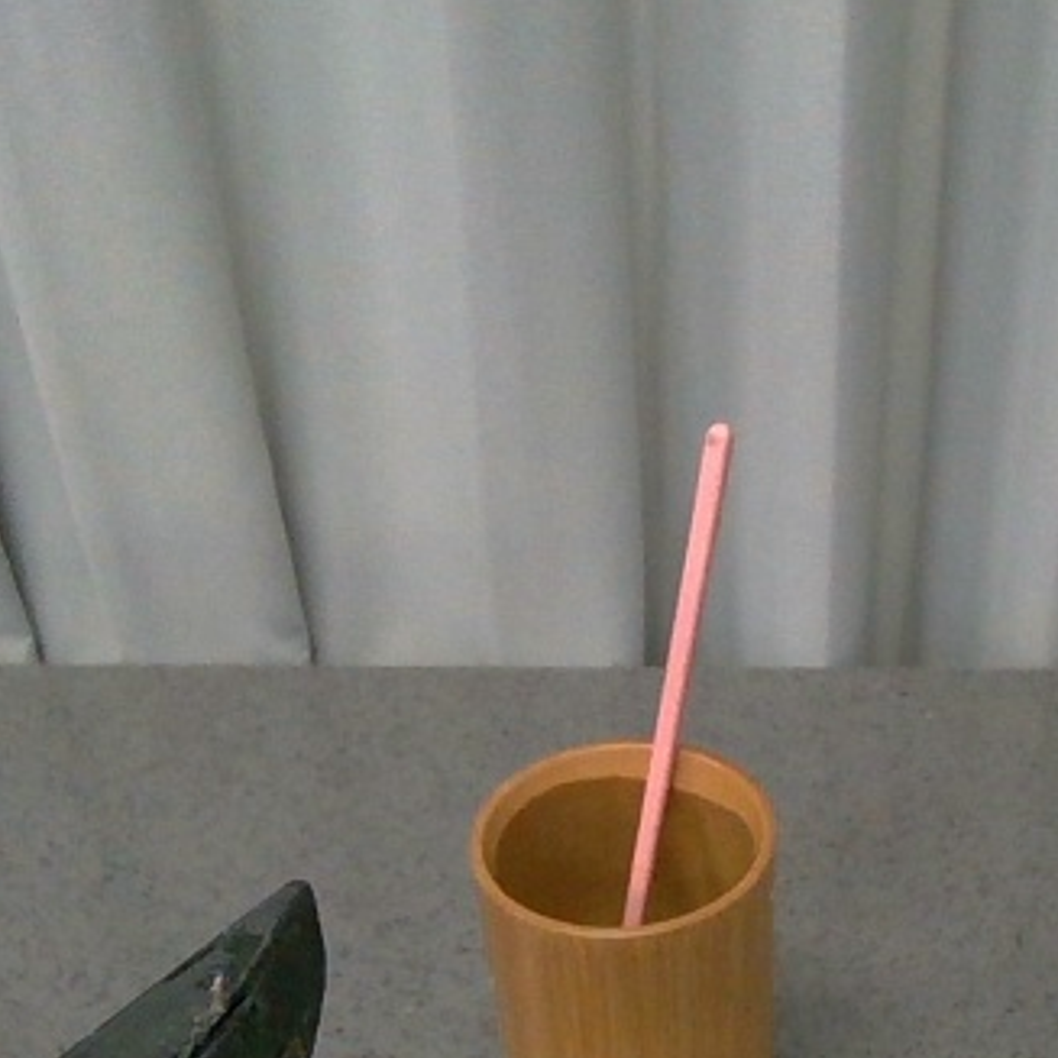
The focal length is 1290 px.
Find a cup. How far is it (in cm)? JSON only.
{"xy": [639, 1027], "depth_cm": 33.0}
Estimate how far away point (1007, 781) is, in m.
0.58
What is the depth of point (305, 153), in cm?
55.8
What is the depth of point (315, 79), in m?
0.54
